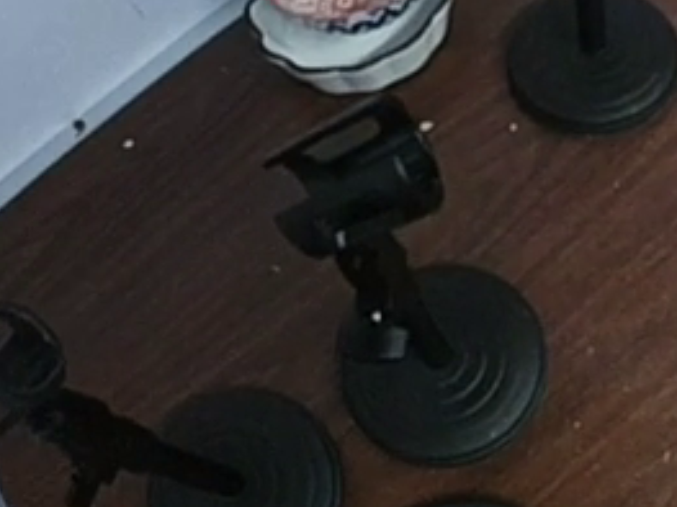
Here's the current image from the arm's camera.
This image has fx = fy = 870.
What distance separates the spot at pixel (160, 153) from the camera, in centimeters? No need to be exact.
59 cm
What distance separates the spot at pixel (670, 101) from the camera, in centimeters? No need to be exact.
49 cm
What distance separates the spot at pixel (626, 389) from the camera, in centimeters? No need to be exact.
43 cm
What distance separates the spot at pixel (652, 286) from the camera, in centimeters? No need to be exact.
45 cm
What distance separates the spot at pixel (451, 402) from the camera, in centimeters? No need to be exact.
44 cm
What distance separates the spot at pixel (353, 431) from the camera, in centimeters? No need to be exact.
47 cm
